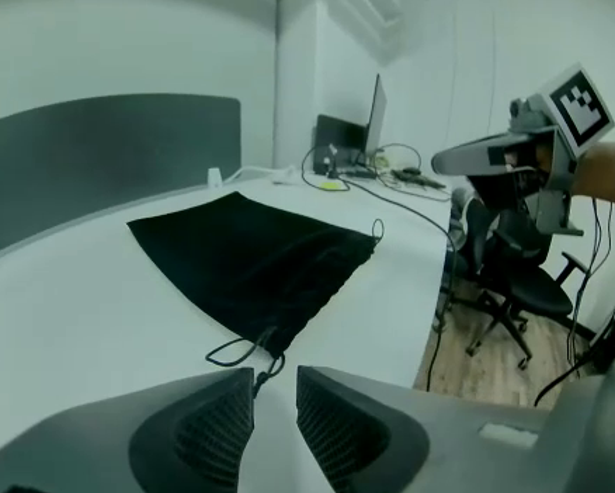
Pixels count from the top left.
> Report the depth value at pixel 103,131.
28.8 cm
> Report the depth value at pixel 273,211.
38.9 cm
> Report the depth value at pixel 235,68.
70.9 cm
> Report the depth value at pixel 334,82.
95.4 cm
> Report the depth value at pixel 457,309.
138.8 cm
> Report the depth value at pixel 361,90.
120.6 cm
